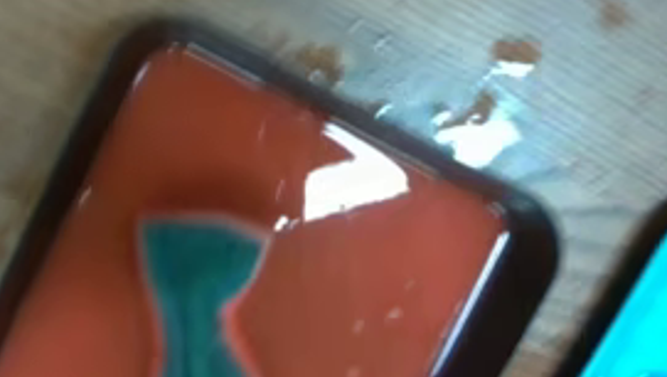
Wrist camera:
Q: Work out how far point column 136, row 144 is from the camera's viewpoint. Answer in mm.
A: 320 mm
Q: Work out how far the red black-rimmed tray at column 217, row 171 is from the camera's viewpoint. Answer in mm.
A: 326 mm
Q: Work out how far point column 257, row 154 is from the camera's viewpoint. Answer in mm.
A: 327 mm
Q: Work out how far point column 244, row 55 is from the camera's viewpoint. Answer in mm.
A: 327 mm
Q: Work out how far point column 316, row 89 is from the camera's viewpoint. Answer in mm.
A: 332 mm
Q: Work out how far point column 188, row 368 is from the camera's viewpoint. Answer in mm.
A: 310 mm
